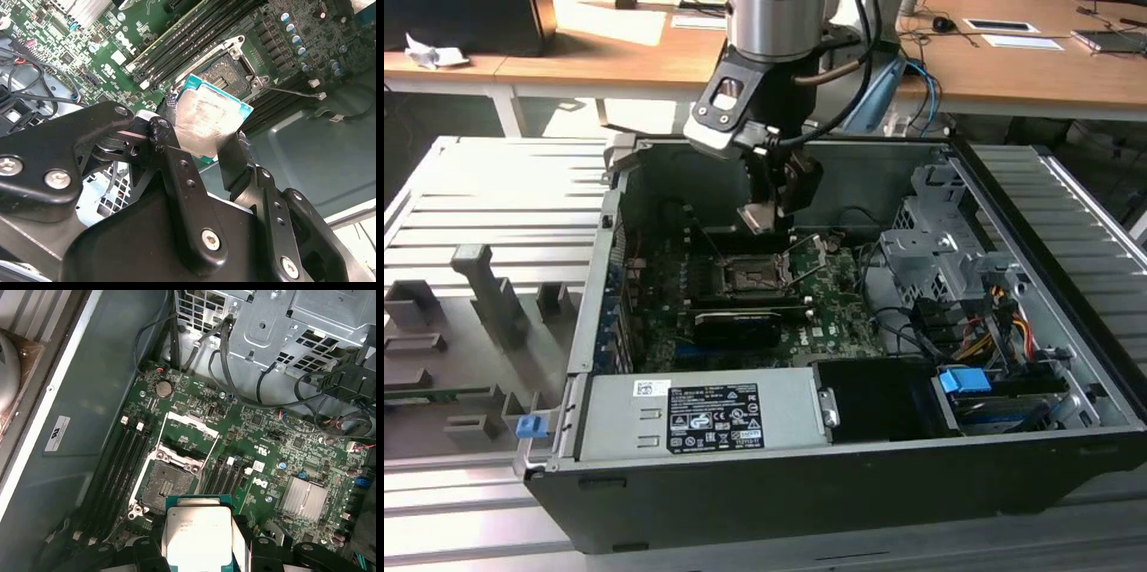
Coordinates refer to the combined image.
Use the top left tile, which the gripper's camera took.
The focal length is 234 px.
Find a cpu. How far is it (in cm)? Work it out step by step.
Position in the image: (207, 120)
Edge pixels: (176, 105), (229, 134)
Apparent span = √((229 − 176)² + (134 − 105)²) = 60 px
Real span ≈ 3.8 cm
Depth = focal length × real span ÷ apparent span = 234 × 3.8 ÷ 60 = 14.8 cm
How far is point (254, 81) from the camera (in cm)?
26.3
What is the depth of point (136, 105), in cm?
29.1
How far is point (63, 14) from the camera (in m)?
0.232
